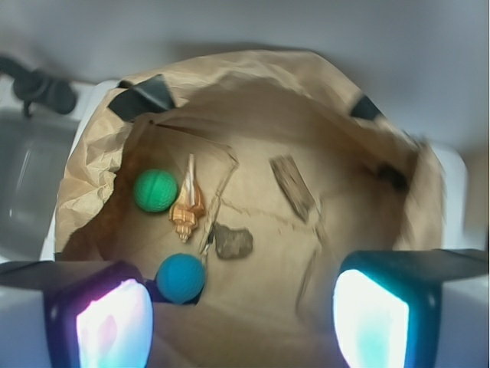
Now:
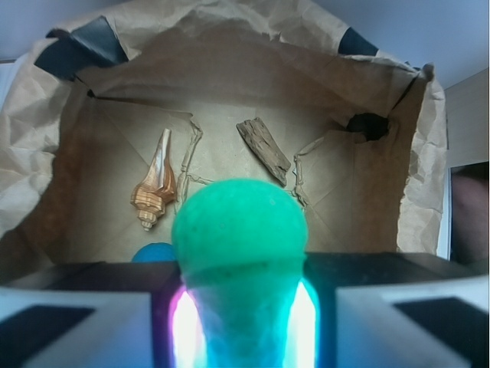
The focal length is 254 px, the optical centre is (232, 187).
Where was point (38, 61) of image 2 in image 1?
[110, 105]
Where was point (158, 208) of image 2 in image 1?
[192, 223]
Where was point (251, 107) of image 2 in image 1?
[285, 145]
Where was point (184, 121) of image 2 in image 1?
[223, 152]
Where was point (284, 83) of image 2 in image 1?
[316, 127]
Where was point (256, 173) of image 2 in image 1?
[282, 207]
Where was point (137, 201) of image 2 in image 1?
[174, 218]
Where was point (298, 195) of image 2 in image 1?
[318, 234]
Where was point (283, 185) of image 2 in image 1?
[305, 221]
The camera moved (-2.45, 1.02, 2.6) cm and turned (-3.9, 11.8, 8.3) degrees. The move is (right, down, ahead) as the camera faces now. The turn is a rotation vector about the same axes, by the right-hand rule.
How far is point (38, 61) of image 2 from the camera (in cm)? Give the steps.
Same point in image 1: (110, 105)
Lens distortion: too large to triangulate
Depth by eye ≈ 10.4 cm
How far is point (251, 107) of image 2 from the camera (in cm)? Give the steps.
Same point in image 1: (285, 145)
Lens distortion: small
Without the rotation = (285, 145) rotated by (3.9, -11.8, -8.3) degrees = (225, 125)
Shift in x = 225 - 251 = -26 px
Pixels from centre = 225 - 232 = -7 px
Depth = (focal length · move right - pixels from centre · move ahead) / shift = (254 · (-2.45) - (-7) · 2.6) / (-26) = (-622.3 - (-18.2)) / (-26) = -604.1 / (-26) = 23.2 cm
